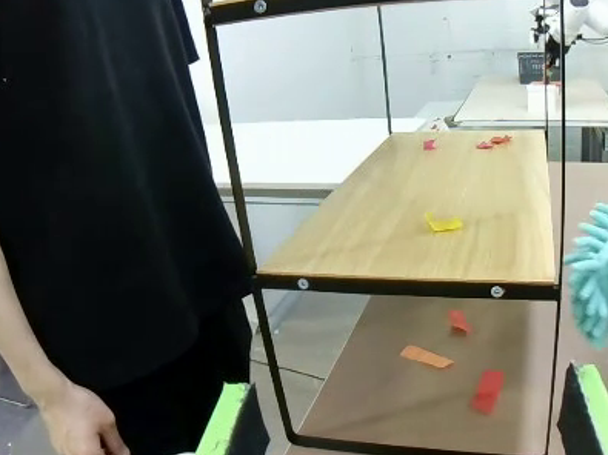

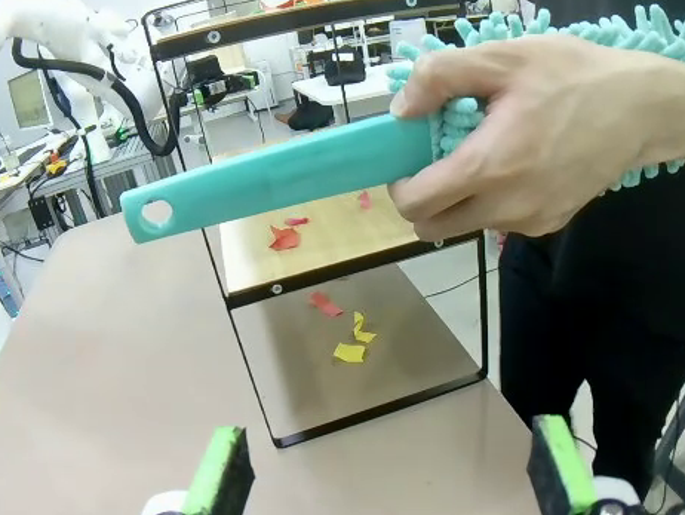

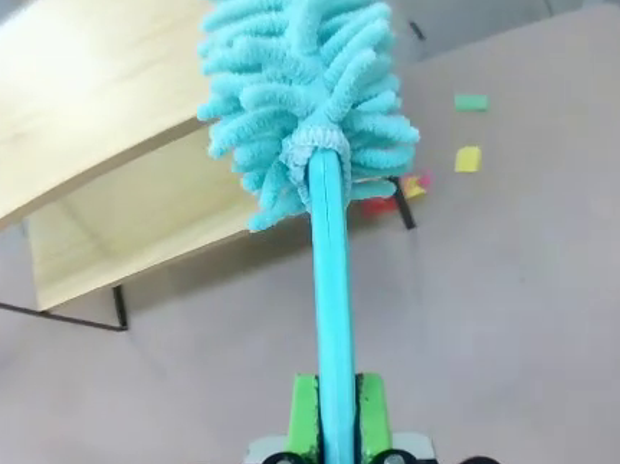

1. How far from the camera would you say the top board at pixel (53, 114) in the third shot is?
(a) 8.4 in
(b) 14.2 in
b
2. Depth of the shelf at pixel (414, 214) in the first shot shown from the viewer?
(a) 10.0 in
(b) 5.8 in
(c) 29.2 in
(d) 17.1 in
d
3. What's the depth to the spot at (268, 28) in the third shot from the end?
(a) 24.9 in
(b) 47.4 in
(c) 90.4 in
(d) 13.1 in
c
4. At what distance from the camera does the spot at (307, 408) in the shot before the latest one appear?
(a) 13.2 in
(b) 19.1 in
b
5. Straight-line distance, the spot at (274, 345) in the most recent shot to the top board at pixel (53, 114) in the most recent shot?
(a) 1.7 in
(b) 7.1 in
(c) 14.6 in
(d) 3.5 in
c
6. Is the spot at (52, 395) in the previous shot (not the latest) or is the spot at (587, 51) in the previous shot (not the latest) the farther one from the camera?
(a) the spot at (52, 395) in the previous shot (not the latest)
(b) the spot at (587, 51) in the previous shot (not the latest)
a
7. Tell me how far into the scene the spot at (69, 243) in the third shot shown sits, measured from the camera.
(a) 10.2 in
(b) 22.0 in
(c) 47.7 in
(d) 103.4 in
b
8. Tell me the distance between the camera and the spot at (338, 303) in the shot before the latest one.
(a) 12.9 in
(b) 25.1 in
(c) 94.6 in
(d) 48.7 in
b
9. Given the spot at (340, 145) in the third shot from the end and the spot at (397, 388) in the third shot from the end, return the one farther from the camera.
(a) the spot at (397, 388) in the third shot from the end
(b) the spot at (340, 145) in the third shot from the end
b
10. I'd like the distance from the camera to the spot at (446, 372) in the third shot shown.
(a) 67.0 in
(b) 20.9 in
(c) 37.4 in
b
